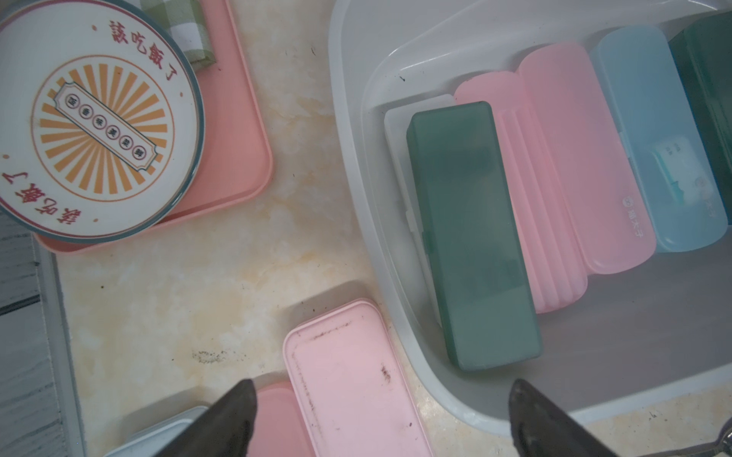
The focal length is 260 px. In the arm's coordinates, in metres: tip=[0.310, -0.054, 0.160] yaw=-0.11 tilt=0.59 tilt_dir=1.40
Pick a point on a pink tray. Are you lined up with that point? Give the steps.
Pink tray: pixel (344, 368)
Where the gripper would land: (367, 322)
Error right in the image ≈ -0.019 m
Error up in the image ≈ -0.034 m
Image right, in the arm's axes = (cos(yaw), sin(yaw)) = (cos(-0.11), sin(-0.11)) = (0.994, -0.110)
Image up, in the arm's axes = (-sin(yaw), cos(yaw)) = (0.110, 0.994)
Move = error right × image right + error up × image up = -0.019 × (0.994, -0.110) + (-0.034) × (0.110, 0.994) = (-0.023, -0.032) m
Target = tip + move = (0.310, -0.054) + (-0.023, -0.032) = (0.287, -0.086) m
Length of the move = √((-0.023)² + (-0.032)²) = 0.039 m
Lined up (within 0.02 m)? 0.039 ≥ 0.02, so no
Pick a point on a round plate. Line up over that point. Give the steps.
Round plate: pixel (103, 107)
Where the gripper would land: (367, 322)
Error right in the image ≈ -0.245 m
Error up in the image ≈ 0.184 m
Image right, in the arm's axes = (cos(yaw), sin(yaw)) = (cos(-0.11), sin(-0.11)) = (0.994, -0.110)
Image up, in the arm's axes = (-sin(yaw), cos(yaw)) = (0.110, 0.994)
Move = error right × image right + error up × image up = -0.245 × (0.994, -0.110) + 0.184 × (0.110, 0.994) = (-0.223, 0.210) m
Target = tip + move = (0.310, -0.054) + (-0.223, 0.210) = (0.087, 0.156) m
Length of the move = √((-0.223)² + 0.210²) = 0.306 m
Already lined up (within 0.02 m)? 0.306 ≥ 0.02, so no
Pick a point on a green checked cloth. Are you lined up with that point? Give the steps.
Green checked cloth: pixel (176, 15)
Where the gripper would land: (367, 322)
Error right in the image ≈ -0.183 m
Error up in the image ≈ 0.271 m
Image right, in the arm's axes = (cos(yaw), sin(yaw)) = (cos(-0.11), sin(-0.11)) = (0.994, -0.110)
Image up, in the arm's axes = (-sin(yaw), cos(yaw)) = (0.110, 0.994)
Move = error right × image right + error up × image up = -0.183 × (0.994, -0.110) + 0.271 × (0.110, 0.994) = (-0.152, 0.290) m
Target = tip + move = (0.310, -0.054) + (-0.152, 0.290) = (0.158, 0.236) m
Length of the move = √((-0.152)² + 0.290²) = 0.327 m
Lined up (within 0.02 m)? 0.327 ≥ 0.02, so no
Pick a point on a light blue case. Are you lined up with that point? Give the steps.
Light blue case: pixel (634, 64)
Where the gripper would land: (367, 322)
Error right in the image ≈ 0.253 m
Error up in the image ≈ 0.224 m
Image right, in the arm's axes = (cos(yaw), sin(yaw)) = (cos(-0.11), sin(-0.11)) = (0.994, -0.110)
Image up, in the arm's axes = (-sin(yaw), cos(yaw)) = (0.110, 0.994)
Move = error right × image right + error up × image up = 0.253 × (0.994, -0.110) + 0.224 × (0.110, 0.994) = (0.276, 0.195) m
Target = tip + move = (0.310, -0.054) + (0.276, 0.195) = (0.586, 0.141) m
Length of the move = √(0.276² + 0.195²) = 0.338 m
Lined up (within 0.02 m)? 0.338 ≥ 0.02, so no
